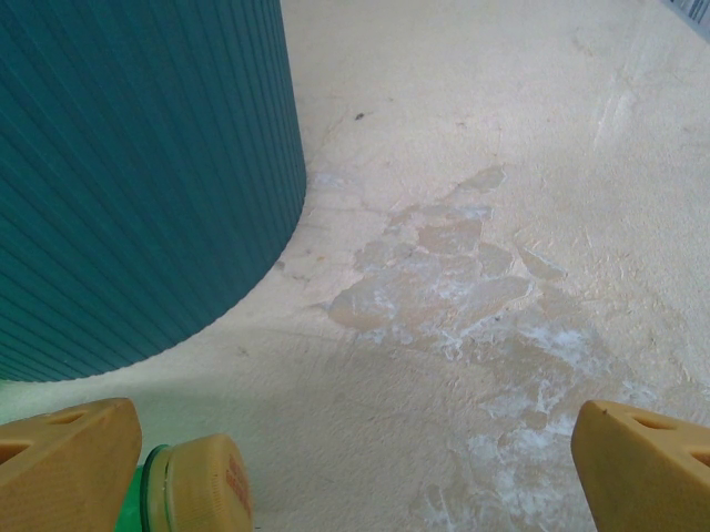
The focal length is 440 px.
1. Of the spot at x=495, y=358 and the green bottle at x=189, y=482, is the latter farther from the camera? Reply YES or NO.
NO
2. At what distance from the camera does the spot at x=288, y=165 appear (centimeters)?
18.7
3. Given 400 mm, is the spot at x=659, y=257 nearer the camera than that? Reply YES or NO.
YES
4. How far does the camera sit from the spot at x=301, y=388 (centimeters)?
16.2
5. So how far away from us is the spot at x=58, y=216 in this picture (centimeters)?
11.1
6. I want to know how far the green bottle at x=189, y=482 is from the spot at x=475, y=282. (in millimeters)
127
